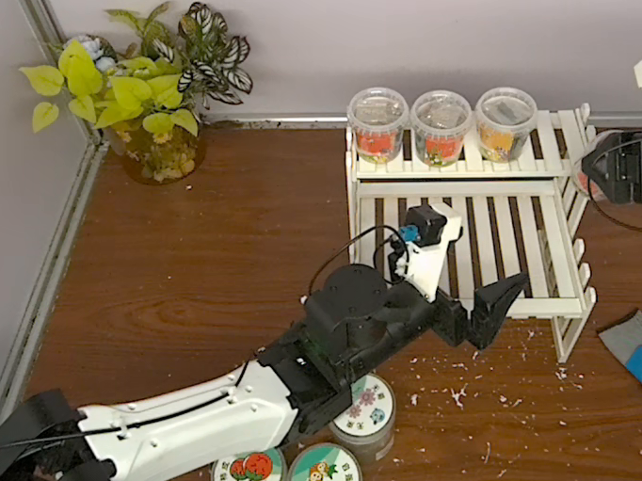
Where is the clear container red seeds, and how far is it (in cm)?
(377, 115), 77.1 cm
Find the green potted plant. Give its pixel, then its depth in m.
(147, 86), 0.975 m
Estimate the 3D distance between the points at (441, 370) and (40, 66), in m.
0.709
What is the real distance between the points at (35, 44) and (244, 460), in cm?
74.5
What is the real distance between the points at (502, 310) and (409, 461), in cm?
28.9
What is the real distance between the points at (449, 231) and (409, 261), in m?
0.048
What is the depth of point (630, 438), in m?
0.879
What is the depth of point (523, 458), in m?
0.860
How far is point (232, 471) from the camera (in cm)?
76.8
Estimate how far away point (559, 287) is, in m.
0.867
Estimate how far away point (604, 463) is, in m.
0.864
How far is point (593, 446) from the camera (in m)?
0.868
